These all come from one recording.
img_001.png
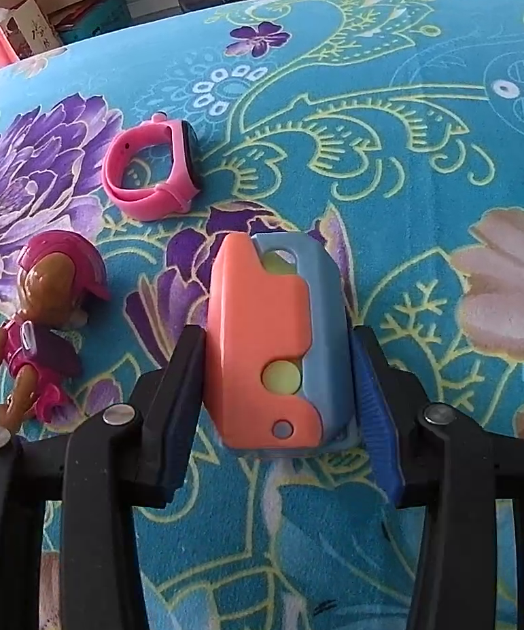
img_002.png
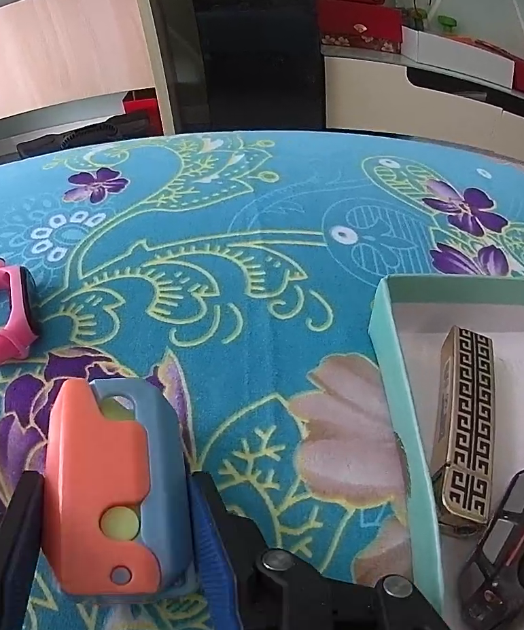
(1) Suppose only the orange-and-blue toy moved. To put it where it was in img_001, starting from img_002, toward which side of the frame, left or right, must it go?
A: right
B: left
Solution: A
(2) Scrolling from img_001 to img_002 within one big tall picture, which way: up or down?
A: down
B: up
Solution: B
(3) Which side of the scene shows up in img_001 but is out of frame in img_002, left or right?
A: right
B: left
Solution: B
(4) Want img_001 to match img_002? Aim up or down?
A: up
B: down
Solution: A
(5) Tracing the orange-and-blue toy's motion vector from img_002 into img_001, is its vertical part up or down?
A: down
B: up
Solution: B
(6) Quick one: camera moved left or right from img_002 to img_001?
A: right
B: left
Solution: B
